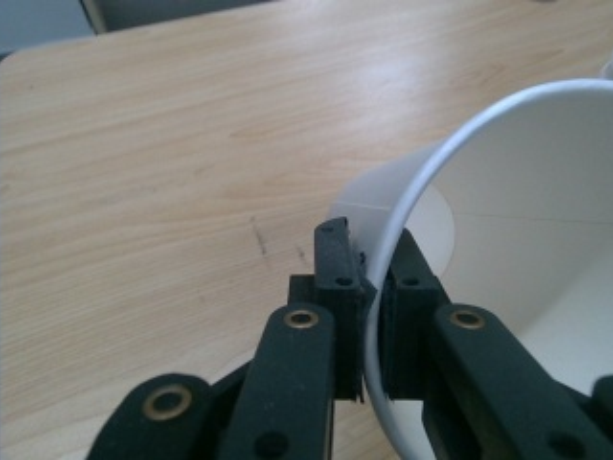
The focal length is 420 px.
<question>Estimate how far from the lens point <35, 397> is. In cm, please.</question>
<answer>20.6 cm</answer>
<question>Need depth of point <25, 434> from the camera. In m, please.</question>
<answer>0.197 m</answer>
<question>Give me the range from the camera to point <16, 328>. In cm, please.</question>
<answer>22.6 cm</answer>
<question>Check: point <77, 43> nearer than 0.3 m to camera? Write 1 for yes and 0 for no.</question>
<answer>0</answer>
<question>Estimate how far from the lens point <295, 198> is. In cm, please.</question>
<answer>28.0 cm</answer>
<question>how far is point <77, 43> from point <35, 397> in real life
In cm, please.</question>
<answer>32.0 cm</answer>
